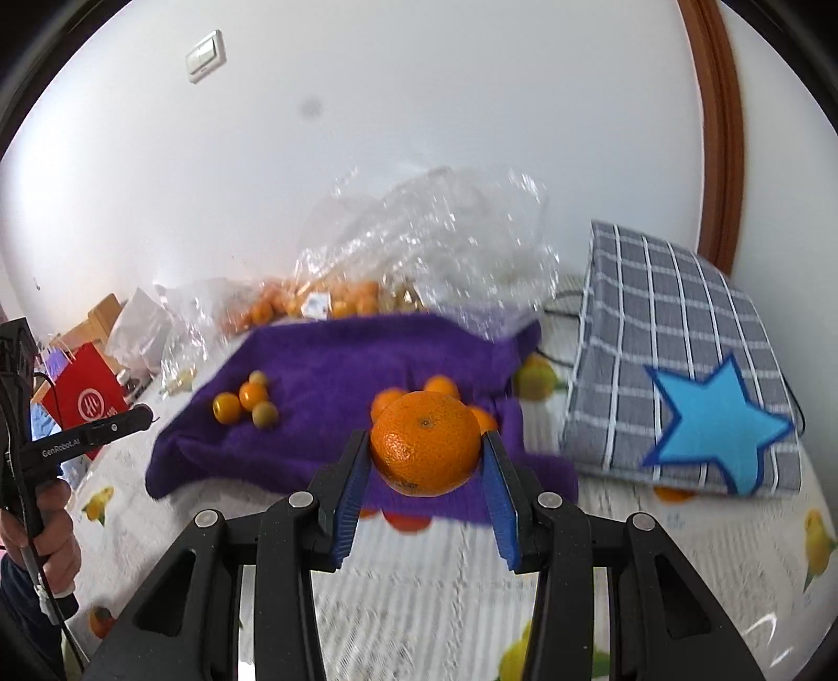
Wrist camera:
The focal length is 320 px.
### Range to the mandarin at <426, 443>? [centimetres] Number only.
10.2

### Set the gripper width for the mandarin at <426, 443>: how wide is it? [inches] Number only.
1.5

